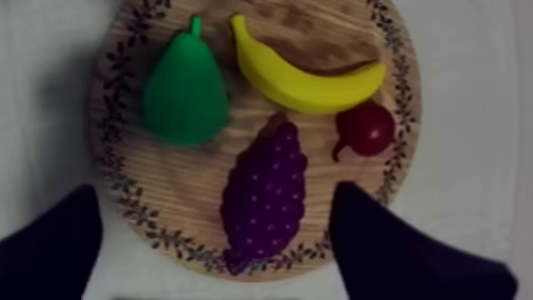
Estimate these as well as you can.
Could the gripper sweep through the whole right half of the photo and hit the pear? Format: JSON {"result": "no"}
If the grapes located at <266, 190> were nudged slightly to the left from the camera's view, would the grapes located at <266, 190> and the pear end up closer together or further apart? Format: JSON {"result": "closer together"}
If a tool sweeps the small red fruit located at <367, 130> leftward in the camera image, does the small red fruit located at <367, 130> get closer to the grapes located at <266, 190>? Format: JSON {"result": "yes"}
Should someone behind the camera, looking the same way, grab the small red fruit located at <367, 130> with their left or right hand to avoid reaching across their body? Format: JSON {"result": "right"}
